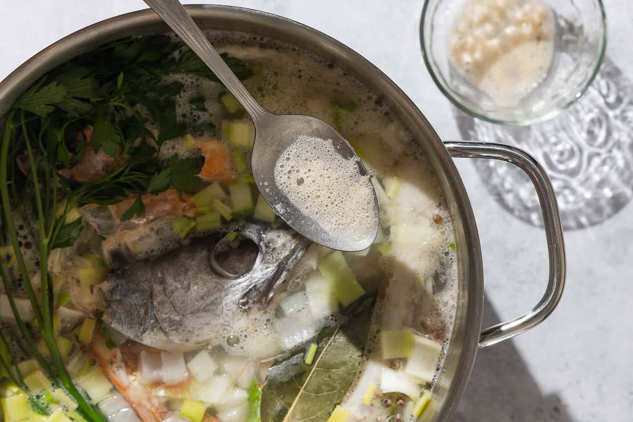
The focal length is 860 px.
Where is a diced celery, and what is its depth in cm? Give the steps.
Position in the image: (341, 278)
Opposite edges: (326, 256), (354, 300)
Span in the image = √((354 − 326)² + (300 − 256)²) = 52 px
Real span ≈ 2.7 cm
Depth = focal length × real span ÷ span in the image = 860 × 2.7 ÷ 52 = 44.7 cm
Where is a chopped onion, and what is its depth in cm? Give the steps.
Position in the image: (294, 331)
Opposite edges: (278, 332), (316, 329)
Span in the image = √((316 − 278)² + (332 − 329)²) = 38 px
Real span ≈ 2.0 cm
Depth = focal length × real span ÷ span in the image = 860 × 2.0 ÷ 38 = 45.3 cm
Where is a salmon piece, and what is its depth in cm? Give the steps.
Position in the image: (214, 161)
Opposite edges: (206, 138), (222, 181)
Span in the image = √((222 − 206)² + (181 − 138)²) = 46 px
Real span ≈ 2.4 cm
Depth = focal length × real span ÷ span in the image = 860 × 2.4 ÷ 46 = 44.9 cm
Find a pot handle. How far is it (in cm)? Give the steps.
Position in the image: (548, 225)
Opposite edges: (509, 145), (537, 324)
Span in the image = √((537 − 509)² + (324 − 145)²) = 181 px
Real span ≈ 8.3 cm
Depth = focal length × real span ÷ span in the image = 860 × 8.3 ÷ 181 = 39.4 cm
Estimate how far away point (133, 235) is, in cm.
43.8
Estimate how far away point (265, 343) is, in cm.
44.4
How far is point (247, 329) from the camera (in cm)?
44.6
